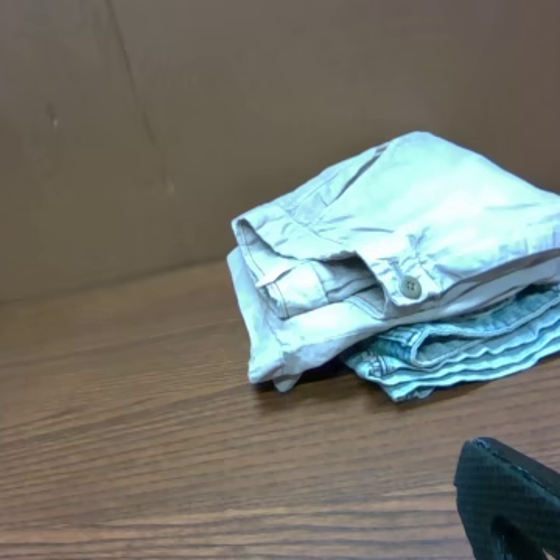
What advance is still needed to bring the fingertips level with the cloth located at (427, 357)? No need to be exact. -> The cloth located at (427, 357) is 21 cm ahead.
Which way, and how far, should the hand shift sideways to be centered on the cloth located at (427, 357)? No need to be exact. -> Estimate: 14 cm right.
